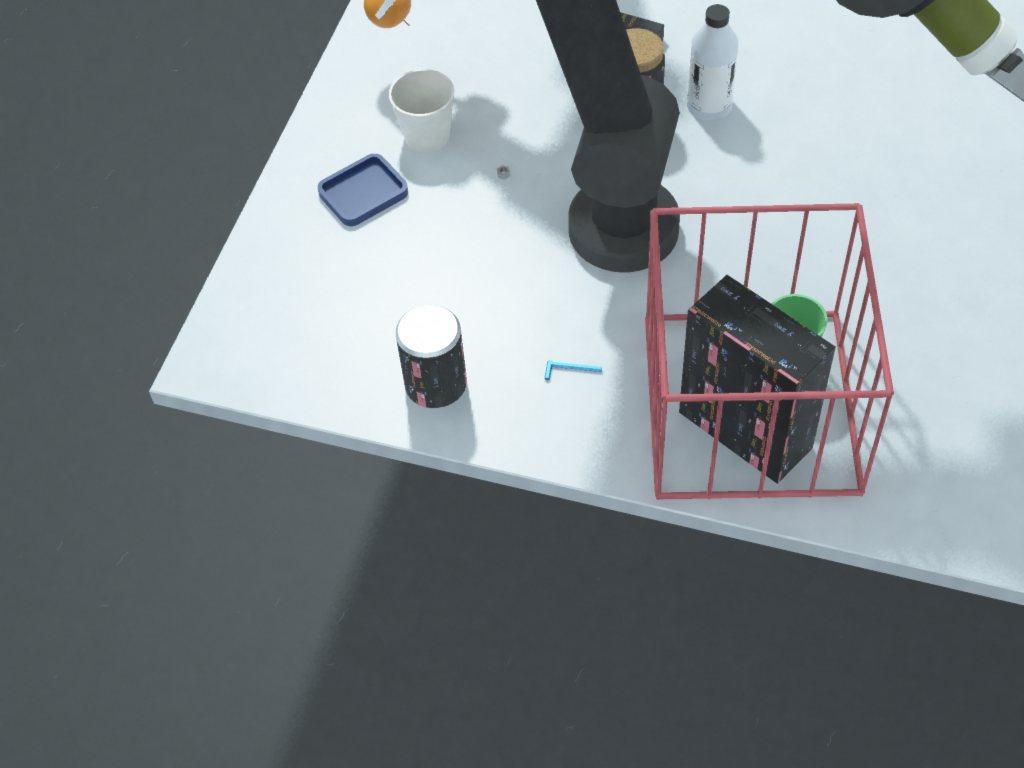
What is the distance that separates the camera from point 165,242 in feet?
9.428

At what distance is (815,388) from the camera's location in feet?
5.195

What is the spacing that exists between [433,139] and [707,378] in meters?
0.552

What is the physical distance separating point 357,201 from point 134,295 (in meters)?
0.991

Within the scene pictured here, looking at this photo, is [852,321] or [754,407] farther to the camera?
[852,321]

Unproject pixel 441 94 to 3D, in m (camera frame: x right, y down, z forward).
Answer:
(-0.093, -0.381, 1.988)

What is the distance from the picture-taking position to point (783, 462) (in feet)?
5.427

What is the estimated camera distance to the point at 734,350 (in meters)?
1.571

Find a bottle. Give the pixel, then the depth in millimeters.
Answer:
(712, 66), 1930 millimeters

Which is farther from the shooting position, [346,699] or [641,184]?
[346,699]

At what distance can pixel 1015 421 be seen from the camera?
1.721m

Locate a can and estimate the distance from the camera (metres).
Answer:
(431, 356), 1.677 metres

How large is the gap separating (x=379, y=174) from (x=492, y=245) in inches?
7.61

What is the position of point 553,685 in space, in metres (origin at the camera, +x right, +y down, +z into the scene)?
(0.064, 0.464, 2.327)

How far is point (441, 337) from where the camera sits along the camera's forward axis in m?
1.687

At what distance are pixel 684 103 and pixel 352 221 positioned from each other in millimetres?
479

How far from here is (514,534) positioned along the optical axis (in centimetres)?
248.1

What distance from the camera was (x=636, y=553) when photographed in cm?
245.1

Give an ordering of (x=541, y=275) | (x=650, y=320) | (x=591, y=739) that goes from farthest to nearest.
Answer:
(x=591, y=739), (x=541, y=275), (x=650, y=320)
